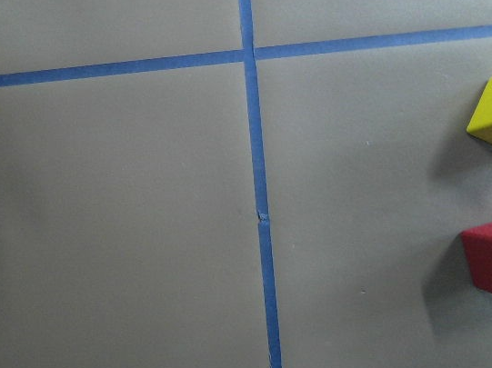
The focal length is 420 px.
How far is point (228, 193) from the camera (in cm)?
35.0
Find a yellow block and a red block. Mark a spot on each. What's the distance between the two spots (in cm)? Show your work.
Yellow block: at (484, 124), depth ~ 31.7 cm
Red block: at (479, 240), depth ~ 32.1 cm
Gap in the image plane ~ 8.7 cm
Depth gap = 32.1 - 31.7 = 0.4 cm
Total distance = sqrt(gap in the image plane**2 + depth gap**2) = sqrt(8.7**2 + 0.4**2) = 8.7 cm
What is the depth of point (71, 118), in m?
0.350
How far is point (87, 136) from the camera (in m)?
0.350
